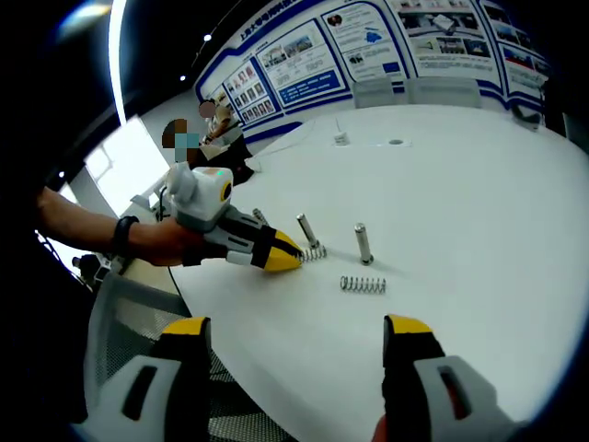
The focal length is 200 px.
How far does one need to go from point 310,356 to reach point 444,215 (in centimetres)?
25.4

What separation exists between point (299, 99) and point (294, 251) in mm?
2763

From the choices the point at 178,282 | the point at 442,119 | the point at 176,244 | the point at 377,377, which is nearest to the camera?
the point at 377,377

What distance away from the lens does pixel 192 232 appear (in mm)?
212

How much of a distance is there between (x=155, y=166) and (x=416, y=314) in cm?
469.6

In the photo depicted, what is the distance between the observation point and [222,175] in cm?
20.9

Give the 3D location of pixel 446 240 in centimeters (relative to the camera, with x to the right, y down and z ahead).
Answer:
(18.8, 1.6, 19.2)

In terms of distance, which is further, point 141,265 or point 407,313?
point 141,265

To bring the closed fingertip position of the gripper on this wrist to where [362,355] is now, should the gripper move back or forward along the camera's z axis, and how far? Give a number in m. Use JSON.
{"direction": "forward", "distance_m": 0.022}

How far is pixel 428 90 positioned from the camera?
2.023 feet

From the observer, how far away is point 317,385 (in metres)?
0.14

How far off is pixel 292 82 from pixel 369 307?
2874 millimetres

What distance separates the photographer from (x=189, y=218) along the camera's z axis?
202mm

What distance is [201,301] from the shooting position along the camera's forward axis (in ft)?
0.94

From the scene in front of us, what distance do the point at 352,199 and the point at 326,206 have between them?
5.0 cm

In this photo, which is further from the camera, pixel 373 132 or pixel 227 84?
pixel 227 84

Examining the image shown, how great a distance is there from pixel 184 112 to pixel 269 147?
432.3 cm

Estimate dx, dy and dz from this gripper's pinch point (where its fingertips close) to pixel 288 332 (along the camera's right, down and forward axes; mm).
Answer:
(-15, 56, 70)

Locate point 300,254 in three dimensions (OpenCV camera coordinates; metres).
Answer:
(0.003, 0.038, 0.274)

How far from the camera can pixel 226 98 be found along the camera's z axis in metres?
3.07

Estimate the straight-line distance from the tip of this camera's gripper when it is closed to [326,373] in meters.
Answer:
0.08

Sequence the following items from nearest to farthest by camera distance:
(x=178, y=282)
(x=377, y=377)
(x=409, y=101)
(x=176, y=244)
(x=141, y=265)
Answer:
(x=377, y=377) < (x=176, y=244) < (x=178, y=282) < (x=409, y=101) < (x=141, y=265)

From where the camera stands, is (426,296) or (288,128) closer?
(426,296)

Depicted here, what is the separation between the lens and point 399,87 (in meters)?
1.42

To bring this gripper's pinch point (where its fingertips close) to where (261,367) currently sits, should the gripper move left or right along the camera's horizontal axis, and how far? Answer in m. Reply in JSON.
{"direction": "left", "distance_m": 0.044}

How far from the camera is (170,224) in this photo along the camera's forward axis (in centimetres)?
21.2

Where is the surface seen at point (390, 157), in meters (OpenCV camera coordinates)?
(0.213, -0.162, 0.390)
